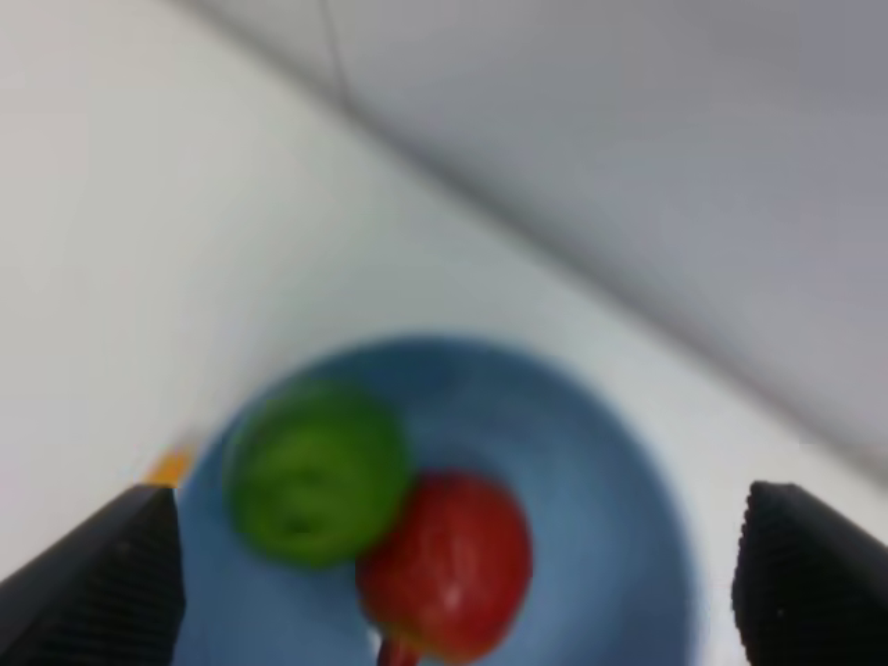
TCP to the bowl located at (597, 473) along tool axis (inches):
8
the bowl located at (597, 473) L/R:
right
